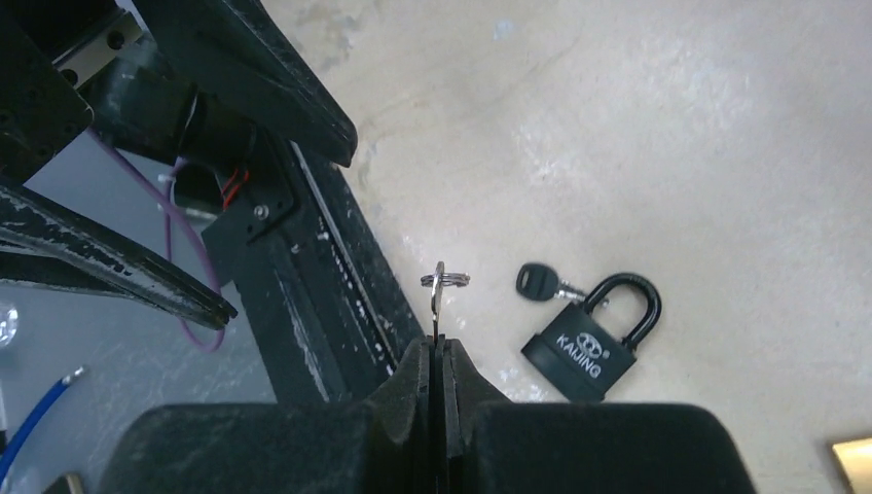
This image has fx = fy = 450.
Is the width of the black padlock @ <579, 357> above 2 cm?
yes
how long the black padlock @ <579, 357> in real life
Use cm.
8.7 cm
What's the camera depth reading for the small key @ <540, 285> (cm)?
30.9 cm
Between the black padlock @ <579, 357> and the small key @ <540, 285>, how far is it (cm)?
5.7 cm
